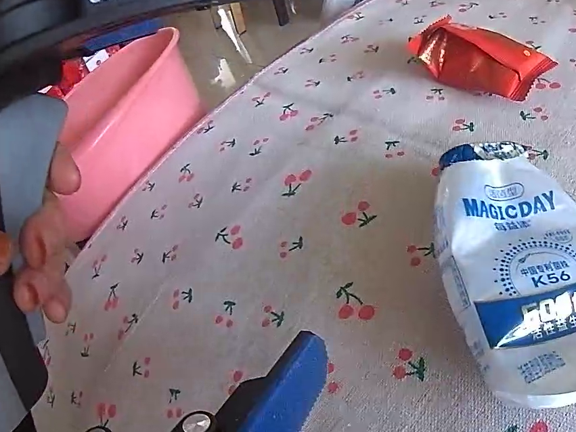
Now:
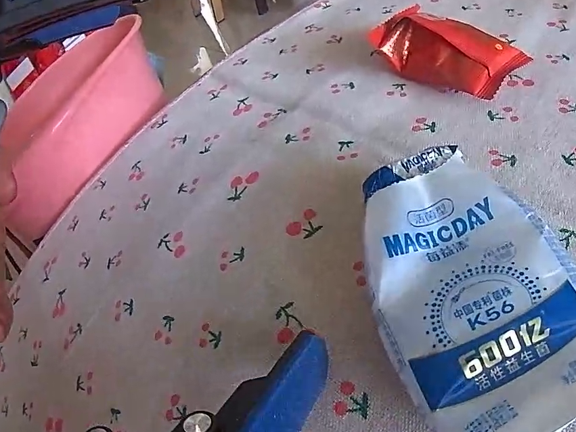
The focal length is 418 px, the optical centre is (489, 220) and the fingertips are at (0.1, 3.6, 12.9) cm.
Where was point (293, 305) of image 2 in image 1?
[352, 285]
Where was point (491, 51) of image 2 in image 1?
[520, 57]
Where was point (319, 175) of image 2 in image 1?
[369, 171]
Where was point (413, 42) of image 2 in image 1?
[448, 50]
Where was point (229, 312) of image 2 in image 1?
[291, 294]
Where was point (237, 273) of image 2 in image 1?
[297, 260]
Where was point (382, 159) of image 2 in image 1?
[426, 156]
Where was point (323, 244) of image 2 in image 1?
[378, 231]
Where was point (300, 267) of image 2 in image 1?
[357, 253]
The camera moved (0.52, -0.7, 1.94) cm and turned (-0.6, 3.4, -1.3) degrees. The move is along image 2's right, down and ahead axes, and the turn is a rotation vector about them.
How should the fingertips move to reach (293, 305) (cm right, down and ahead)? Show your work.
Same point in image 1: (352, 285)
Lens distortion: too large to triangulate
Depth ≈ 12.7 cm
Right of the camera ≈ -6.6 cm
Down from the camera ≈ 2.8 cm
Offset = (right, down, depth) - fingertips = (-6.6, 2.8, 12.7) - (0.1, 3.6, 12.9) = (-6.7, -0.8, -0.2) cm
Between the fingers? no
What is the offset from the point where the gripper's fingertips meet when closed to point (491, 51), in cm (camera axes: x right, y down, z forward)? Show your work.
Same point in image 1: (520, 57)
Lens distortion: small
With the camera's turn undone = (520, 57) rotated by (0.6, -3.4, 1.3) degrees = (499, 53)
Shift in x = 499 - 491 = 8 px, too small to triangulate
Depth ≈ 19.4 cm
Right of the camera ≈ 0.1 cm
Down from the camera ≈ -8.4 cm
Offset = (right, down, depth) - fingertips = (0.1, -8.4, 19.4) - (0.1, 3.6, 12.9) = (0.0, -12.0, 6.5) cm
Between the fingers? no
